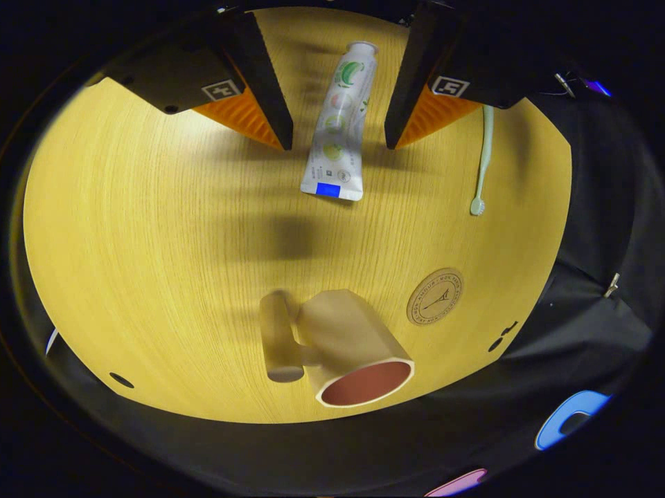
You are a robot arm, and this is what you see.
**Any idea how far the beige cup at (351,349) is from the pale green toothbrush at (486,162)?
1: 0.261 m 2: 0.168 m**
1

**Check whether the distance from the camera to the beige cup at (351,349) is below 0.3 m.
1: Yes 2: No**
1

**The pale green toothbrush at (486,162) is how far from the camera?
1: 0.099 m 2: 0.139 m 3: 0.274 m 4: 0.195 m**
4

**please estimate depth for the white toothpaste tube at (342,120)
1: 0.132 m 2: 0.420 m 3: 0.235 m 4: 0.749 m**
1

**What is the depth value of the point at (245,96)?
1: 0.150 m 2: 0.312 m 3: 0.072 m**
3

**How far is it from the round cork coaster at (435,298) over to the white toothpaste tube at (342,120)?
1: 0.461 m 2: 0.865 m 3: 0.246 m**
3

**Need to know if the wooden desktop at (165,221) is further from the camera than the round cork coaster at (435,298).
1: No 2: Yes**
1

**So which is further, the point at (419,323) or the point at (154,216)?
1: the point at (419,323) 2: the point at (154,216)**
1

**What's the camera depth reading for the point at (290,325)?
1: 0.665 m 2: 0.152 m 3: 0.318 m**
2

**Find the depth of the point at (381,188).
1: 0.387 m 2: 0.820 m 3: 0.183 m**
3

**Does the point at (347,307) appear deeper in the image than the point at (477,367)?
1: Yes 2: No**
2

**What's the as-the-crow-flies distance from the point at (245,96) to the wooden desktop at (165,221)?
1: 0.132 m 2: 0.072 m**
1

